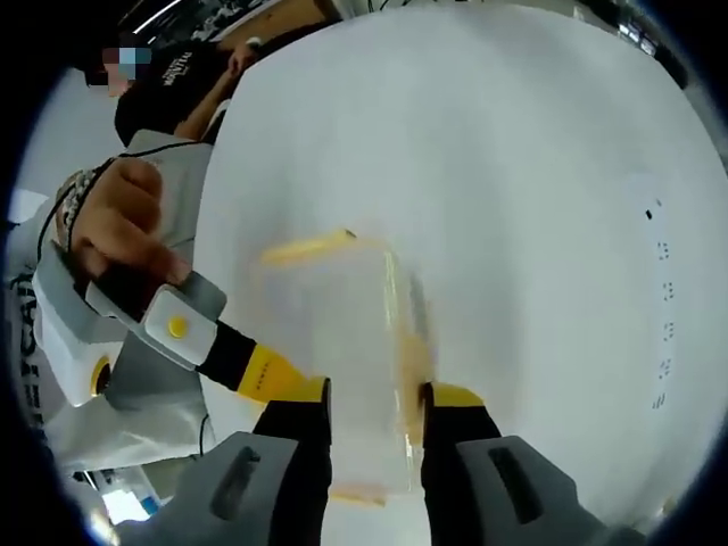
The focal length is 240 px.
Would you say the container located at (342, 364) sits under 10 centimetres away from the camera? (Y/N)
N
What distance is the spot at (438, 388) from the camera at? Report lengths in centimeters. No need to be exact.
10
Where along the depth axis is the spot at (256, 455), counting from the camera? Report lengths in centimeters. No need to be exact.
5
Depth estimate for the spot at (267, 297), please. Report lengths in centimeters. No need to be exact.
24
hey which is further back, the spot at (555, 370) or the spot at (284, 239)
spot at (284, 239)
How far away from the viewer does the spot at (329, 350) sit? Report lengths in centimeters. No need to be exact.
21
Distance of the spot at (332, 346) from camera < 40 centimetres? (Y/N)
Y
how far between the container located at (342, 364) and the spot at (329, 350)
Report lengths in centimeters. No need to be exact.
2
